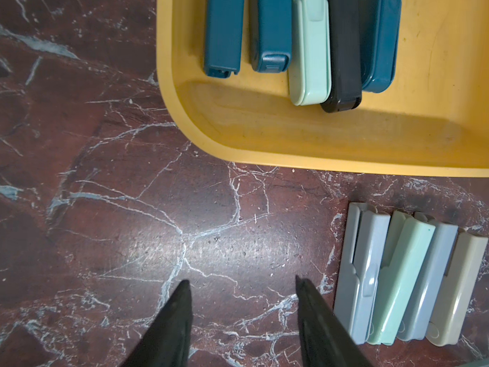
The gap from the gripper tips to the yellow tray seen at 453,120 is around 12.9 inches.
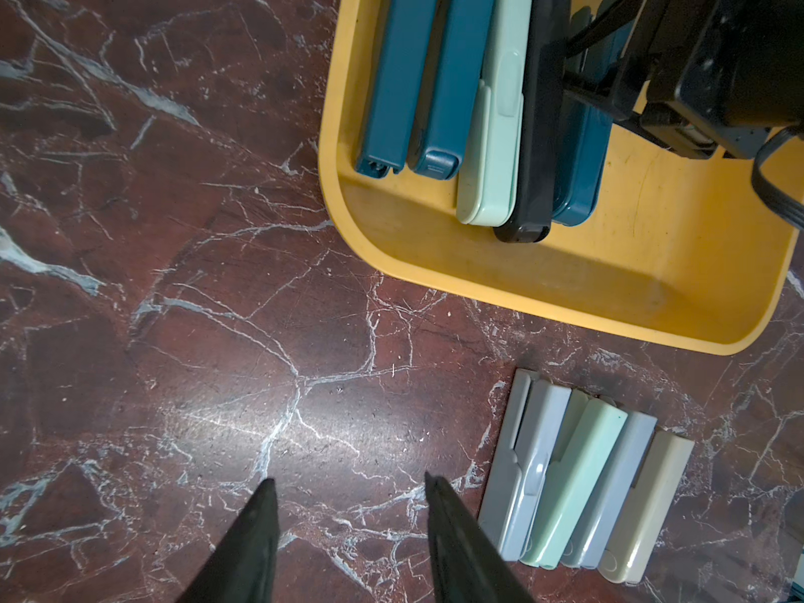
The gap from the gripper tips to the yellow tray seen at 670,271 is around 14.3 inches.
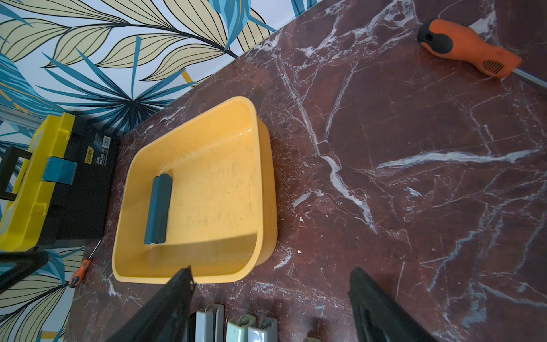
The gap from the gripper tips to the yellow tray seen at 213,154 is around 13.3 inches.
